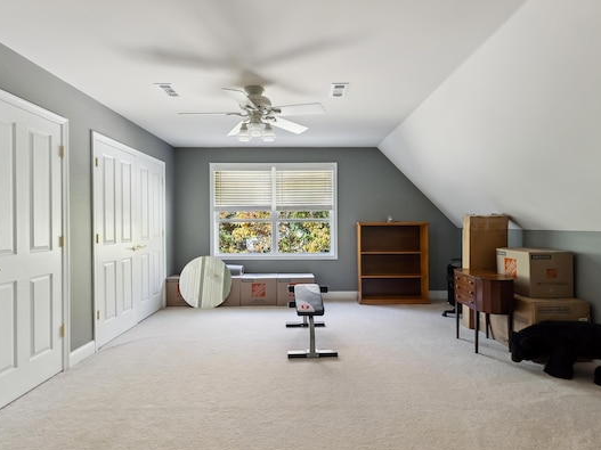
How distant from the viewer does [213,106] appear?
395 centimetres

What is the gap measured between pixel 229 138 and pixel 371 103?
2368mm

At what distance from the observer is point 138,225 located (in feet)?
15.5

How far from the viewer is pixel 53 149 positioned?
3.11m

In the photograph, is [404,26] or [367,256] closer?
[404,26]

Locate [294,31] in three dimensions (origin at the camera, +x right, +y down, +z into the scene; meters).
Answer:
(-0.04, -1.24, 2.42)

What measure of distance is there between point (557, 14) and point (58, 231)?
149 inches

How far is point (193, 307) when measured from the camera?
5.58 meters

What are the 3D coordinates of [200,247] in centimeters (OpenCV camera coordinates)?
(-163, 37, 616)

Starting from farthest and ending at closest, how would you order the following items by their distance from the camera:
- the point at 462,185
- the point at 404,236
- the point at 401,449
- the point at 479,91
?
the point at 404,236, the point at 462,185, the point at 479,91, the point at 401,449

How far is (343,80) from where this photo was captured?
3.23 m

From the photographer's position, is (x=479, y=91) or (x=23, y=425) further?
(x=479, y=91)

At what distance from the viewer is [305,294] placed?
395cm

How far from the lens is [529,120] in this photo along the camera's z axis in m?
2.85

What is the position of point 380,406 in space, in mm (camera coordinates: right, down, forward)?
(539, 1222, 2543)

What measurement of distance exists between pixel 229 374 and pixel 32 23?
2803 millimetres

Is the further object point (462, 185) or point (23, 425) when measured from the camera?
point (462, 185)

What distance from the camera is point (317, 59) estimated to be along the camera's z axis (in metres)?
2.83

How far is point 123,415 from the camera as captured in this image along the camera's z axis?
96.9 inches

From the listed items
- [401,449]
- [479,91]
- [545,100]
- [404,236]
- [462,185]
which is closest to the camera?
[401,449]

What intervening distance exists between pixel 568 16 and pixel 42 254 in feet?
12.5

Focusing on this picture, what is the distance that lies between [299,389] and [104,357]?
197 cm

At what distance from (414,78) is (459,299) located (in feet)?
7.54
